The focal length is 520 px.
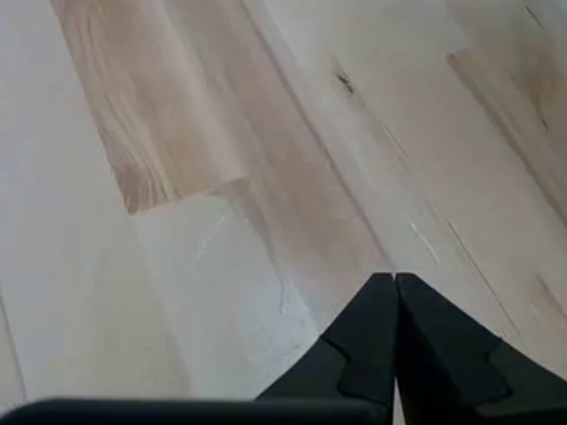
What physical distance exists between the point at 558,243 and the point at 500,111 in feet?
0.22

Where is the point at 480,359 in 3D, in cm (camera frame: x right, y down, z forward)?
(2.5, 1.9, 6.4)

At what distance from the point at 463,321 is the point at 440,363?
0.042ft

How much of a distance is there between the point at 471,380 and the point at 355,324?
2.1cm

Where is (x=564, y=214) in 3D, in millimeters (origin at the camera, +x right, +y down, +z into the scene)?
(117, 1, 205)

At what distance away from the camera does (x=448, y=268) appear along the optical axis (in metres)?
0.19

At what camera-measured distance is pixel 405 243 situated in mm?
194

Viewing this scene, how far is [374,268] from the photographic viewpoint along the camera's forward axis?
0.620ft

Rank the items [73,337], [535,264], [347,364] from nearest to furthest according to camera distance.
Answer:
[347,364], [73,337], [535,264]

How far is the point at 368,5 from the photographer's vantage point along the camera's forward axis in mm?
252

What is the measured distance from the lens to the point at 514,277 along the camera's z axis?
191mm

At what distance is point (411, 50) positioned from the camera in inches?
9.49

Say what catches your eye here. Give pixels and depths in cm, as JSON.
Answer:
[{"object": "table", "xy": [152, 105], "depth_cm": 21.5}]

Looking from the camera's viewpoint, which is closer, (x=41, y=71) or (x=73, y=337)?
(x=73, y=337)

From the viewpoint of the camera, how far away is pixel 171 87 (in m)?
0.22

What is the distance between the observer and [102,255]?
185 mm

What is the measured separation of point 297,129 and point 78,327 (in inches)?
4.23

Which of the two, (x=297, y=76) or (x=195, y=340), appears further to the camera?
(x=297, y=76)
